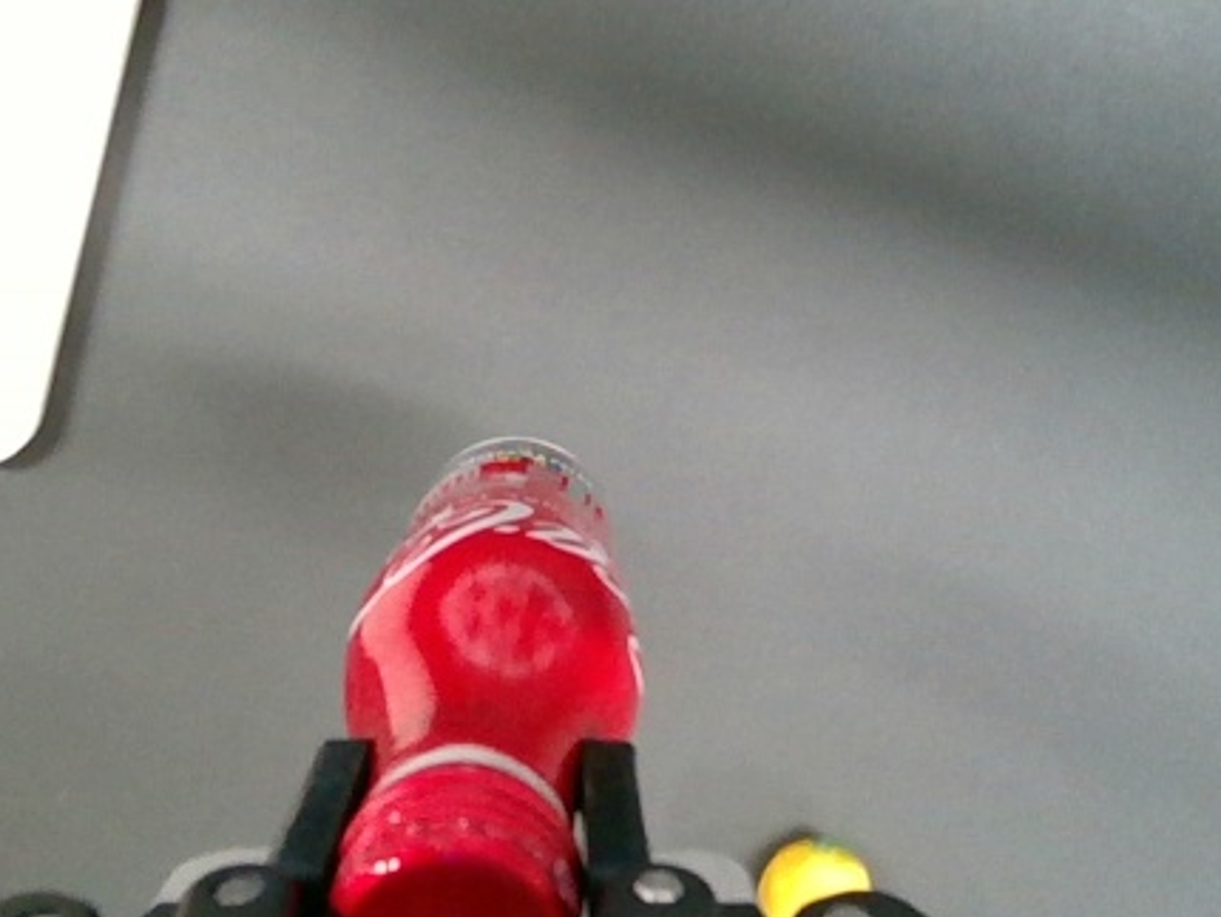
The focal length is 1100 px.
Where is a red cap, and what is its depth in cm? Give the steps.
Position in the image: (455, 887)
Endpoints: (330, 914), (572, 914)
Size in pixels = 572 - 330 = 242 px
Actual size ≈ 2.4 cm
Distance = focal length · actual size / size in pixels = 1100 · 2.4 / 242 = 10.9 cm
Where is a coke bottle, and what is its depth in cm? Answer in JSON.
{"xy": [495, 645], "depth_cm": 14.8}
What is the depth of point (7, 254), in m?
0.515
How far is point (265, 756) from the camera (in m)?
0.556
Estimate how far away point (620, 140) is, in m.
0.486
